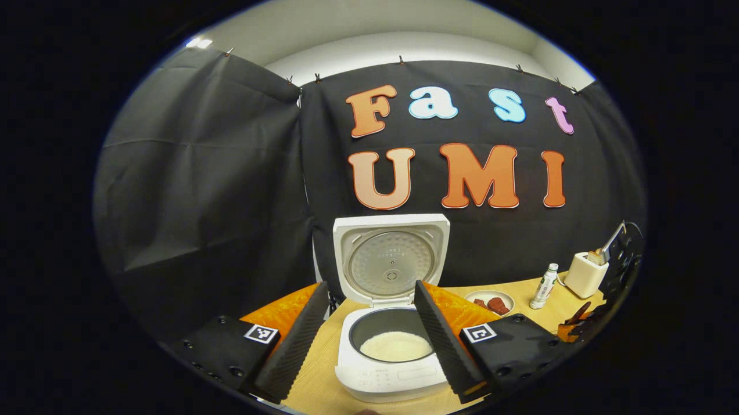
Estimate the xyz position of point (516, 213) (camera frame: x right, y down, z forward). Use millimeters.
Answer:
(660, 30, 645)

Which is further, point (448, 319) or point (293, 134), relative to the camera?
point (293, 134)

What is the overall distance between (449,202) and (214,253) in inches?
37.92

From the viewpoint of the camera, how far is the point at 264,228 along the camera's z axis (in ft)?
2.436

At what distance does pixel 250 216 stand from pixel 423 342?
80.0 centimetres

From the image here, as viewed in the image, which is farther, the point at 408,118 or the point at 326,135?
the point at 326,135

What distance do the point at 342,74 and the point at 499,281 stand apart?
1.649m

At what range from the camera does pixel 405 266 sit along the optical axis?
39.4 cm

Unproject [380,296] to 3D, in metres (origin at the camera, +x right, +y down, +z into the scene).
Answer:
(0.027, 0.257, 0.421)

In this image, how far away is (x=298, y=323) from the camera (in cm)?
7.9

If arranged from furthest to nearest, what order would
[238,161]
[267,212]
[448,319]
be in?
[267,212]
[238,161]
[448,319]

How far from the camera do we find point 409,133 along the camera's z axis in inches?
31.85

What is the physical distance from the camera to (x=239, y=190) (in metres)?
0.611

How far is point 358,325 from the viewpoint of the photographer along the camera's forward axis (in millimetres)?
347

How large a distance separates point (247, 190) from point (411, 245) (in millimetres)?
681

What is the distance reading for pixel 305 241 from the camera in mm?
1030

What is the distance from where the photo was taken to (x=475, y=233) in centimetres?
72.3

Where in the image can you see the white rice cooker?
[393, 378]
